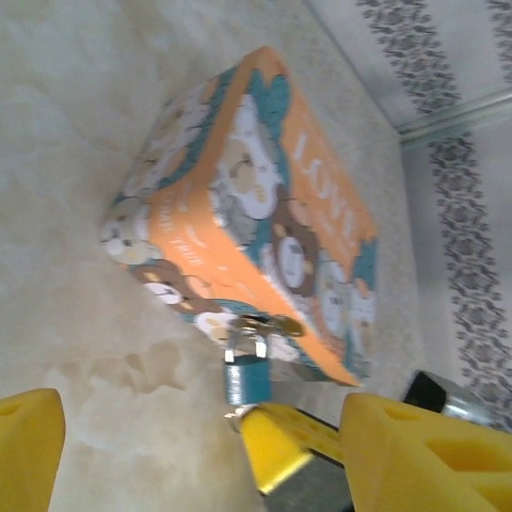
Input: The orange bear-printed box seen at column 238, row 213 is on the left or the right of the end effector?
Output: Right
Input: teleop check: sideways distance from claw to the padlock? A rough figure will do.
Output: Right 1 inch
Input: Along the gripper's pointing direction, would the padlock lie beyond a 3 inches advance?
Output: Yep
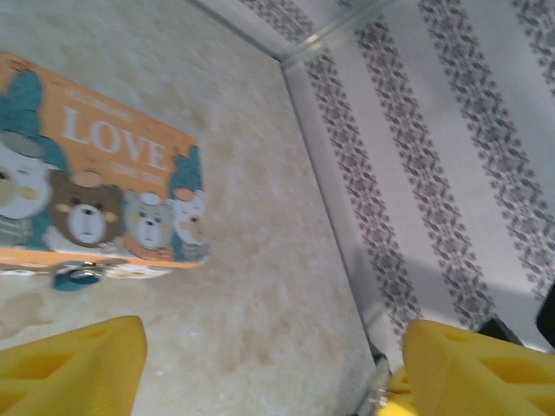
Input: The orange bear-printed box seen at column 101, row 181 is on the left or the right of the end effector?
Output: Left
Input: Along the gripper's pointing direction, would the orange bear-printed box lie beyond a 10 inches advance?
Output: Nope
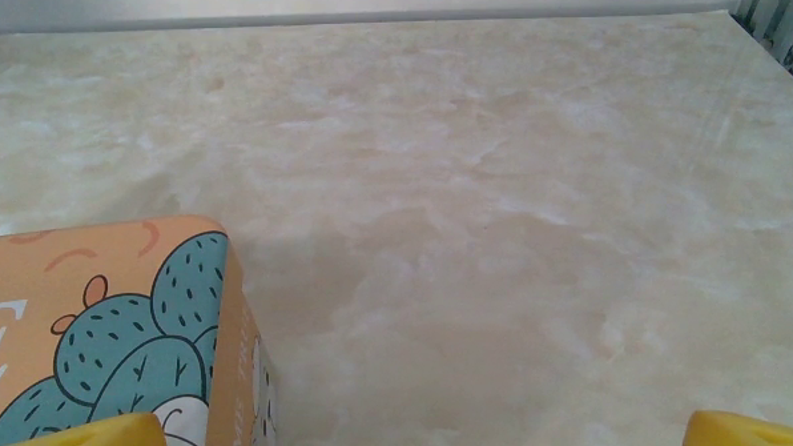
Input: The orange LOVE box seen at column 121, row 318 is on the left or the right of the end effector?
Output: Left
Input: Along the gripper's pointing direction, would the orange LOVE box lie beyond a 0.6 inches advance?
Output: Yep
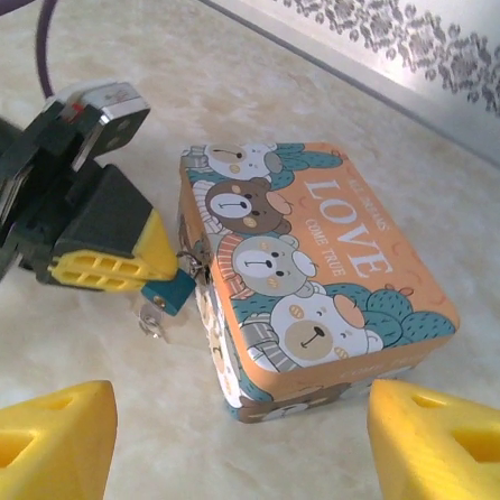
Input: The box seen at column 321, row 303 is on the left or the right of the end effector?
Output: Right
Input: Along the gripper's pointing direction, would the box lie beyond a 9.4 inches advance?
Output: Nope
